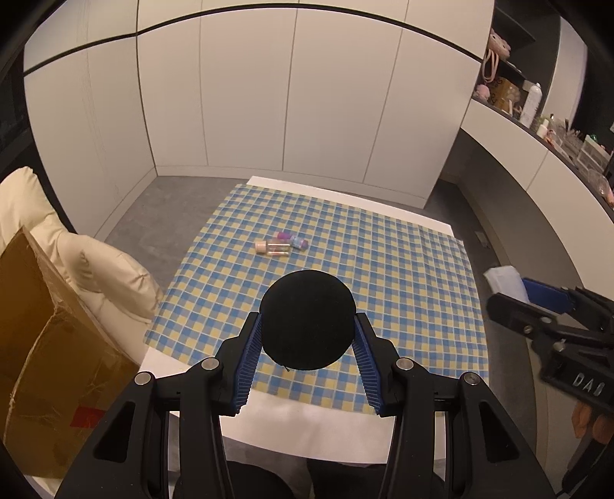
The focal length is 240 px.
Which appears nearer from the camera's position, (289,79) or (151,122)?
(289,79)

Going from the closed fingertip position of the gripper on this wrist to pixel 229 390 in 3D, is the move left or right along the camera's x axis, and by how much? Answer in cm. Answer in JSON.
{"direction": "left", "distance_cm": 2.4}

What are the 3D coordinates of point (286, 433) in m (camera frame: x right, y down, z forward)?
(-0.023, 0.221, 0.243)

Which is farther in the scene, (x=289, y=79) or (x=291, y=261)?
(x=289, y=79)

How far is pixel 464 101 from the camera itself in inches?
29.70

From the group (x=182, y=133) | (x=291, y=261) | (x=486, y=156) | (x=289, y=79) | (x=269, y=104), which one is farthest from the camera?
(x=486, y=156)

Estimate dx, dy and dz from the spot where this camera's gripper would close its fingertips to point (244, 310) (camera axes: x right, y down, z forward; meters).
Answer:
(-0.092, 0.042, 0.217)

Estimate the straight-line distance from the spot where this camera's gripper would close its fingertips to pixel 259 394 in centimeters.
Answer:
20.9

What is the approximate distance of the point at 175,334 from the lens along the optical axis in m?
0.306

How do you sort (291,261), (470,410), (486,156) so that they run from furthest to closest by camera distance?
(486,156) → (291,261) → (470,410)

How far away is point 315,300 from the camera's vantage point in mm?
114

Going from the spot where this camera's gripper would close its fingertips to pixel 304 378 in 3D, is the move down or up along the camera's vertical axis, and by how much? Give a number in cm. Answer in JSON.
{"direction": "down", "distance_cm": 12.6}

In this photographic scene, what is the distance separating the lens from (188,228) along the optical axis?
3.504 feet

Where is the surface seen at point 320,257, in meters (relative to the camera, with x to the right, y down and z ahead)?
(0.028, -0.006, 0.429)

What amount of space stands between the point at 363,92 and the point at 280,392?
3.792 feet

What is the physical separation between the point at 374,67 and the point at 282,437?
1241 mm

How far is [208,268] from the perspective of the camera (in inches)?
15.23

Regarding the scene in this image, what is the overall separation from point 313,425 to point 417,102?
49.02 inches

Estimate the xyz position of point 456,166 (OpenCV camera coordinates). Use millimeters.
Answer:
(1293, -802, 1593)

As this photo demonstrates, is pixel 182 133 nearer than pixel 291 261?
No

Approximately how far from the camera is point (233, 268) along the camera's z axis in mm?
392

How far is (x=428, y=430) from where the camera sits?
44mm

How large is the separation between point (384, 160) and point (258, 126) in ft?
2.269

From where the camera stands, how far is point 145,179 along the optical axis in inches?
48.02

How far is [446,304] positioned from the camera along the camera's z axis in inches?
15.29

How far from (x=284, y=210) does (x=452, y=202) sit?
1.570m

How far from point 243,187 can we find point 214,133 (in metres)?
0.843
